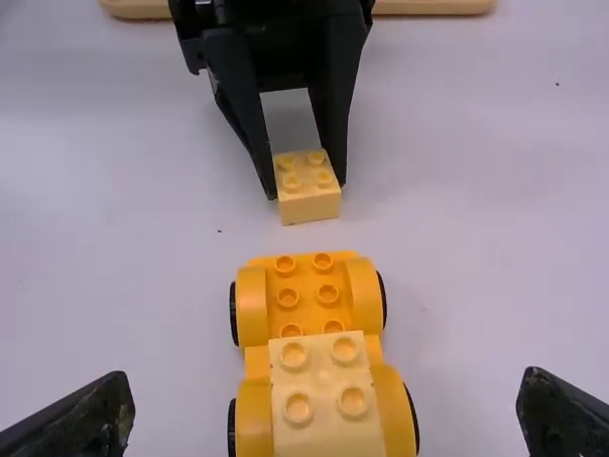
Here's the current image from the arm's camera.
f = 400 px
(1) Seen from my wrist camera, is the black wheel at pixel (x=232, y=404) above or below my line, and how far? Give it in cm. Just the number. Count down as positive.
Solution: 3.1
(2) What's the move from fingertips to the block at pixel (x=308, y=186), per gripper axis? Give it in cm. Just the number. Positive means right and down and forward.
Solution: [-0.9, -1.3, 12.3]
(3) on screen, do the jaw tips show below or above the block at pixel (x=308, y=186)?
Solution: below
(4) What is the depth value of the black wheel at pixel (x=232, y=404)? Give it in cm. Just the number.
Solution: 13.1
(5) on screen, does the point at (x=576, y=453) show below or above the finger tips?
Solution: below
